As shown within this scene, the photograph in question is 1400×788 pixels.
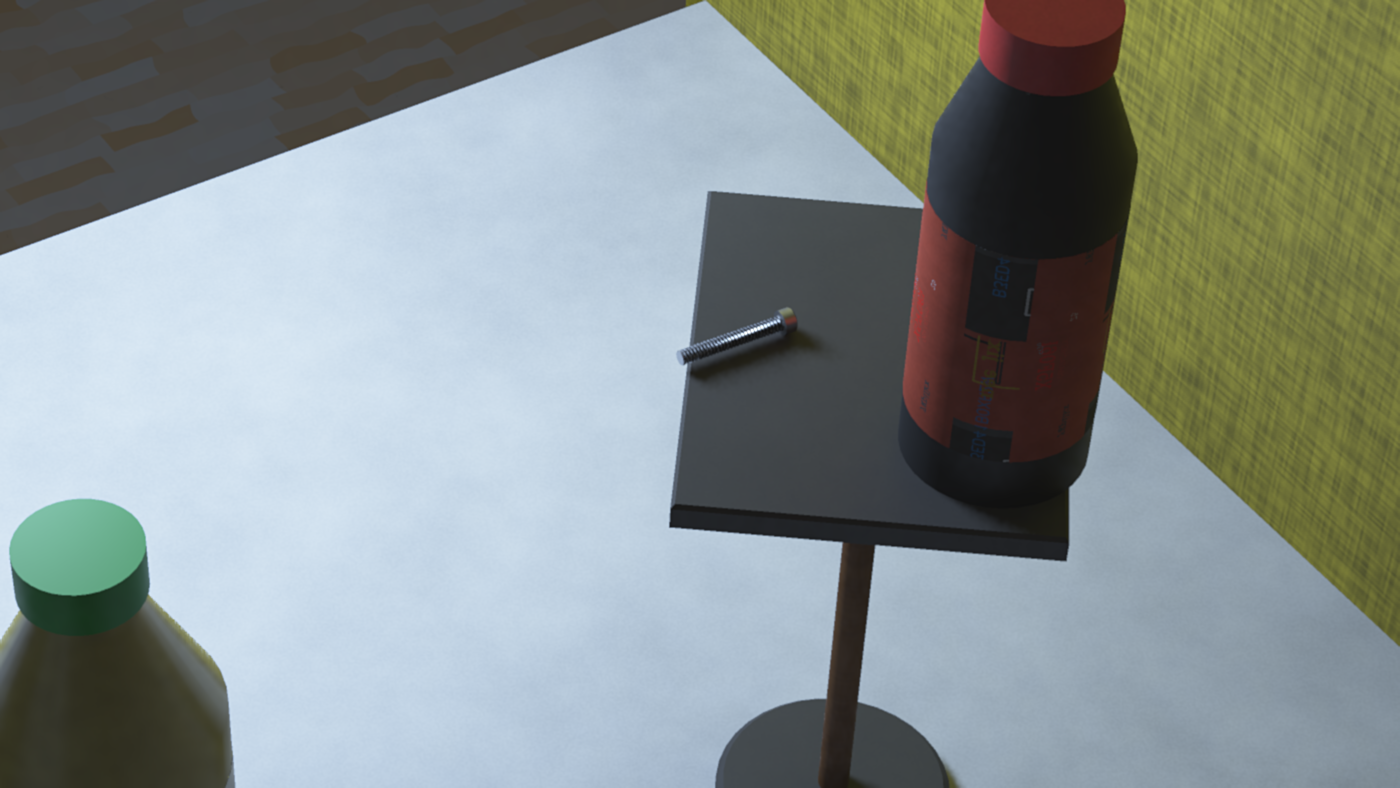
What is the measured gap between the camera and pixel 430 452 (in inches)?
40.72

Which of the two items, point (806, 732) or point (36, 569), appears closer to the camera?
point (36, 569)

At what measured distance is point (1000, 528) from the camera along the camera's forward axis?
0.786 meters

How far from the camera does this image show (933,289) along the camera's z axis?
76.0 centimetres

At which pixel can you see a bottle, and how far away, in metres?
(1019, 257), 0.739 metres

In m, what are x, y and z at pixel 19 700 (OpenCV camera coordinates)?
(-0.153, 0.069, 0.764)

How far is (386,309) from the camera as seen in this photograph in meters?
1.081

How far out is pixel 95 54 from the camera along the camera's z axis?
2.409m

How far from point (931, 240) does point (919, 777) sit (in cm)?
23.1

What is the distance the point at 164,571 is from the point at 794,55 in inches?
12.11

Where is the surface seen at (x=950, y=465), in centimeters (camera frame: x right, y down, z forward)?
(5.8, 1.6, 78.6)

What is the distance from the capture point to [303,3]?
2.463m

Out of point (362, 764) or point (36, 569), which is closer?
point (36, 569)

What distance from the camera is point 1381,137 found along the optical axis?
916 mm

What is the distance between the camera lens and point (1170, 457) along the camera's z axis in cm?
104.7

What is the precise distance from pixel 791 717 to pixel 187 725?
0.227 meters

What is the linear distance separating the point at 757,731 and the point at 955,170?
258 millimetres

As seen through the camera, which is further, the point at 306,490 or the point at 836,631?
the point at 306,490
